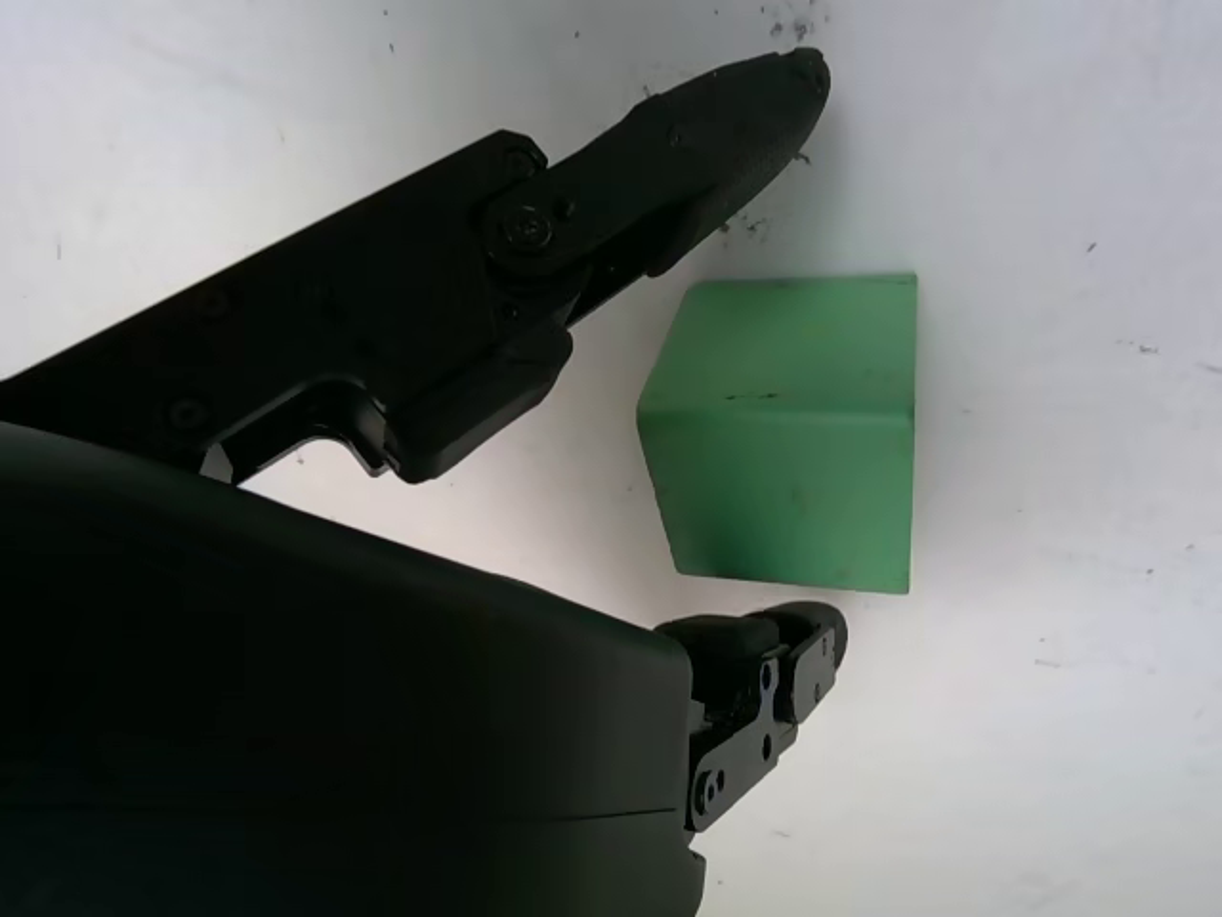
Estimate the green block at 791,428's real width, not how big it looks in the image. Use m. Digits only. 0.049
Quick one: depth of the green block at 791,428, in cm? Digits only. 13.4
